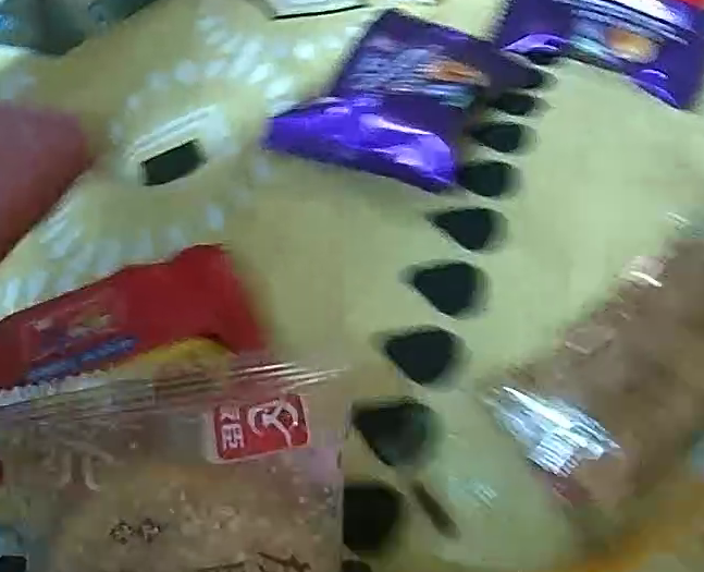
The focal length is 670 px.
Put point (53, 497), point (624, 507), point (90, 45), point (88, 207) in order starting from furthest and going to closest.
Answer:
point (90, 45), point (88, 207), point (624, 507), point (53, 497)

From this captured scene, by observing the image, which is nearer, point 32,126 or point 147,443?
point 147,443

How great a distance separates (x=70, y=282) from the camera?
0.157 meters

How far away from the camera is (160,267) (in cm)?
14.5

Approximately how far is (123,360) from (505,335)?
0.262 ft

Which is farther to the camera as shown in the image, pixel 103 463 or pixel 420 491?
pixel 420 491

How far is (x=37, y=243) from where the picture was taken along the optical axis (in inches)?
6.61

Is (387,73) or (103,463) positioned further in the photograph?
(387,73)

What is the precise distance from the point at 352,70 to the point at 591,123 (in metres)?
0.070

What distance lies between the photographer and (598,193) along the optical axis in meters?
0.164

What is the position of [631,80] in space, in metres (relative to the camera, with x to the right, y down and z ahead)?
(0.091, -0.067, 0.194)

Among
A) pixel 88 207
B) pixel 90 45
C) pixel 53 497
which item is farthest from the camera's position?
pixel 90 45

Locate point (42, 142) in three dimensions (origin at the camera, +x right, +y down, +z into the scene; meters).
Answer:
(-0.089, -0.046, 0.181)

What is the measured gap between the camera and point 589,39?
0.659ft

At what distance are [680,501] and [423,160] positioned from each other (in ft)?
0.312

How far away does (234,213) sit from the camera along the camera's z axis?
166 mm

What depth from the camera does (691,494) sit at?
11.0 centimetres

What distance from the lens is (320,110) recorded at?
17.5 centimetres

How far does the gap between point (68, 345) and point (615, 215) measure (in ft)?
0.438

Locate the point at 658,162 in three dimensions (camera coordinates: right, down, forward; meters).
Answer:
(0.087, -0.037, 0.171)

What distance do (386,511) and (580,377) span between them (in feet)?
0.162

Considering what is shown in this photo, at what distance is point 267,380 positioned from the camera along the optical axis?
0.340ft

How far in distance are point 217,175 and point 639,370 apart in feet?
0.378
